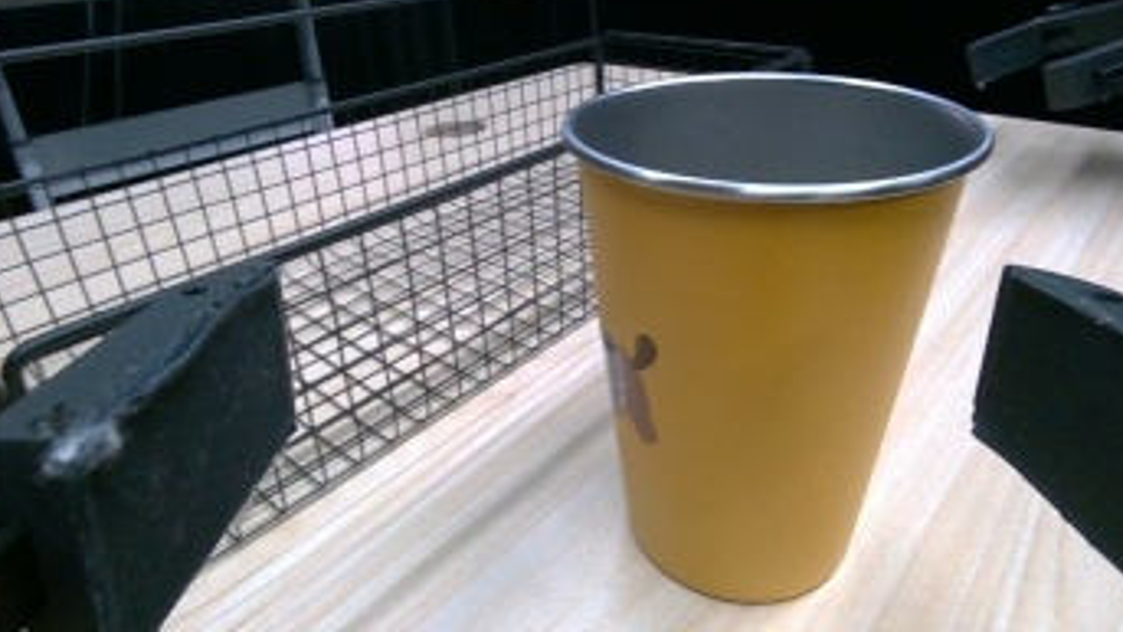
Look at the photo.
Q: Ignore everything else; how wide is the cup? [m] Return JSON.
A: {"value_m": 0.066}
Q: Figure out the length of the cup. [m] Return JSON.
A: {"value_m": 0.125}
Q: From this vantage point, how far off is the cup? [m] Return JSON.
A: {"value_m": 0.129}
